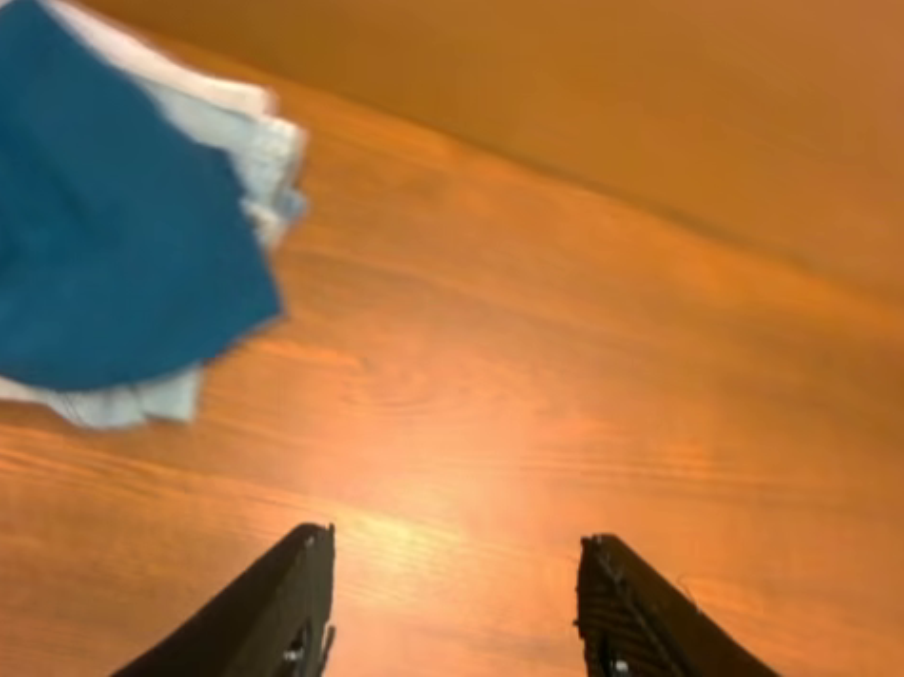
1. Do we move right or left to line up with the shirt at pixel (40, 219)? Tell me briefly.
Confirmed: left.
2. how much sideways and how much vertical for the gripper to target the jeans at pixel (231, 134)
No need to be exact. Tell me briefly.
That's 16 cm to the left and 1 cm up.
3. How far in front of the tool tip does the jeans at pixel (231, 134) sit along the gripper's axis, ignoring sideways offset? No need to be exact. Tell me briefly.
39 cm along the approach axis.
